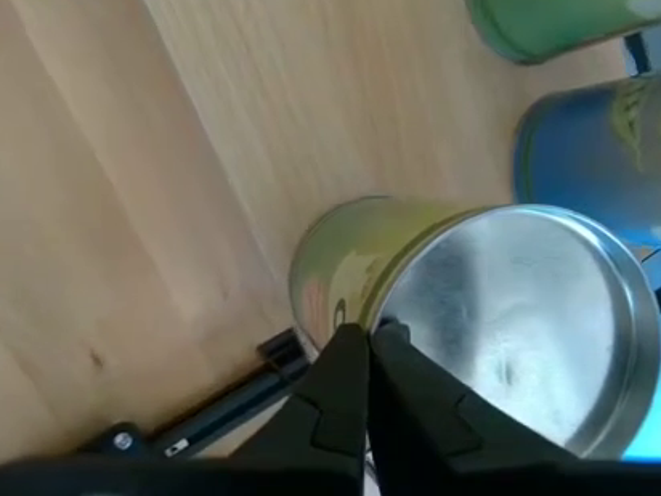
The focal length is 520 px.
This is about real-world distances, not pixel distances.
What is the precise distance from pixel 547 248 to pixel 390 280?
49mm

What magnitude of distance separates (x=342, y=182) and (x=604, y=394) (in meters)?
0.113

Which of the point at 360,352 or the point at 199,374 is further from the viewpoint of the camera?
the point at 199,374

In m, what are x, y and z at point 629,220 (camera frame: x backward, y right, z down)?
(-0.193, 0.108, -0.010)

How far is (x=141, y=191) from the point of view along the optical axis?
12.21 inches

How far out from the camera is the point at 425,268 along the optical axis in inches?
4.90

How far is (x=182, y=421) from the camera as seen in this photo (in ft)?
1.077

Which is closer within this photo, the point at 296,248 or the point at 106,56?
the point at 296,248

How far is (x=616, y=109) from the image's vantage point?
0.192 m

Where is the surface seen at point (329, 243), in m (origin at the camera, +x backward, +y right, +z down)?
(-0.163, 0.000, -0.001)

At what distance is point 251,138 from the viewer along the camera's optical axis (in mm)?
187

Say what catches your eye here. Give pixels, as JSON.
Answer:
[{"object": "yellow-green can", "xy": [347, 262]}]

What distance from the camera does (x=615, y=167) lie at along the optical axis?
0.622 ft

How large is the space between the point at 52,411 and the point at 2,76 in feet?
0.636

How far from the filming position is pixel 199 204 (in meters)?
0.324

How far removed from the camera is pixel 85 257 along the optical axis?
30.1 cm

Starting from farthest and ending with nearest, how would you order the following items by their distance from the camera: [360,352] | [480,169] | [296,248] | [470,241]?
[480,169]
[296,248]
[470,241]
[360,352]

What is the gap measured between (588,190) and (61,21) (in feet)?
0.920
